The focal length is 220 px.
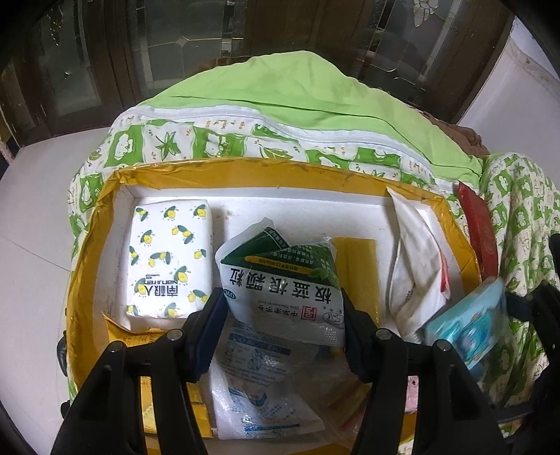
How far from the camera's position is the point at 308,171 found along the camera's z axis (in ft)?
0.474

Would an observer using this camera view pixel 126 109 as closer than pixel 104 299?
No

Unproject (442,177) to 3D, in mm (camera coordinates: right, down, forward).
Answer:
(232, -82, 232)

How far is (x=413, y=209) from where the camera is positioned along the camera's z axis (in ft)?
0.489

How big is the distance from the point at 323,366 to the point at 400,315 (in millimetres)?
64

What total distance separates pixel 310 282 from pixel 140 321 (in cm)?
9.8

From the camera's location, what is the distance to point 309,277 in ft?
0.331

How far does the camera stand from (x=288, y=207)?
16.6 cm

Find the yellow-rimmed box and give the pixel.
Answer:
[90,245]

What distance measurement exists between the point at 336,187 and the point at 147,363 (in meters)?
0.164

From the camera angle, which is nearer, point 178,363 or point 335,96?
point 178,363

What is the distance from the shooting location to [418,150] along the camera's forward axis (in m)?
0.200

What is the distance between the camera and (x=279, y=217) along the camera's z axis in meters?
0.162

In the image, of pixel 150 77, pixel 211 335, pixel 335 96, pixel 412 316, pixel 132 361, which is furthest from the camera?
pixel 150 77

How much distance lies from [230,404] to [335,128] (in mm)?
232

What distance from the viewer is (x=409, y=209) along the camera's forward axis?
0.146 m

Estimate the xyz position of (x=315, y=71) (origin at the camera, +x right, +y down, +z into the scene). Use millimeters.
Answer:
(46, -205, 208)

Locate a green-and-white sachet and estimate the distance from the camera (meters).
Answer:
[280, 280], 0.100 meters

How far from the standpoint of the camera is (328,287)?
10.0cm
